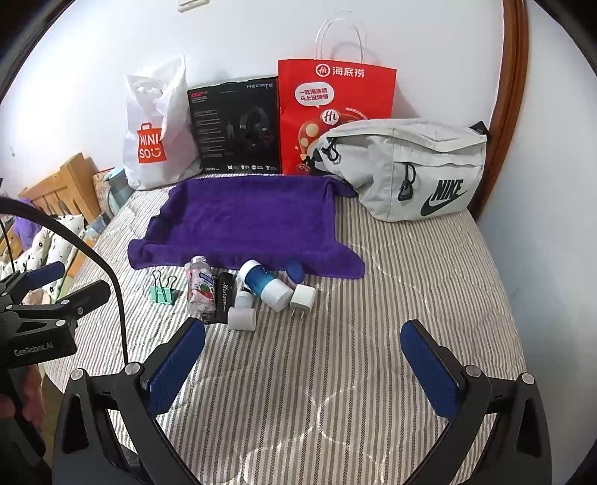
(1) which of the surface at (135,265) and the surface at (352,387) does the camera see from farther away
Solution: the surface at (135,265)
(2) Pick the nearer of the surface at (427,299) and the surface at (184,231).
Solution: the surface at (427,299)
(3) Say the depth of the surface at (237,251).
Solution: about 32.0cm
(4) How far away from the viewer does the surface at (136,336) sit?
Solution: about 25.8cm
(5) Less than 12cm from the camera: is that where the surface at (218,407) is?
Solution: no
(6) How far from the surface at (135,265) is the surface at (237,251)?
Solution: about 20.9cm
